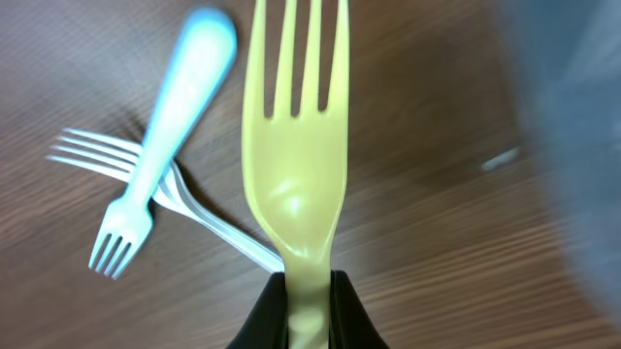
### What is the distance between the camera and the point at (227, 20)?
130 millimeters from the camera.

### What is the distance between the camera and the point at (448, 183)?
164 millimeters from the camera.

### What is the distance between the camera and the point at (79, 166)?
166 millimeters from the camera.

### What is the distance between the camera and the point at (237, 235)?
184 millimeters from the camera.

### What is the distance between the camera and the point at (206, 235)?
185 millimeters from the camera.

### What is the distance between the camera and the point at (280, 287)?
80 millimeters from the camera.

